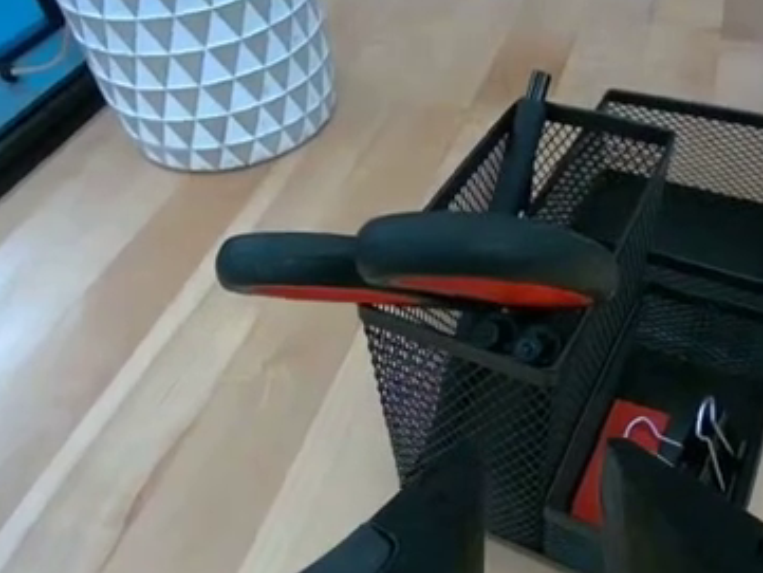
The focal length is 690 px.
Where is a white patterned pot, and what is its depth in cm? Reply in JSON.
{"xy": [203, 37], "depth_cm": 32.8}
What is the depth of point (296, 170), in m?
0.382
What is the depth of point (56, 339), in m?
0.308
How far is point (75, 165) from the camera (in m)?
0.401
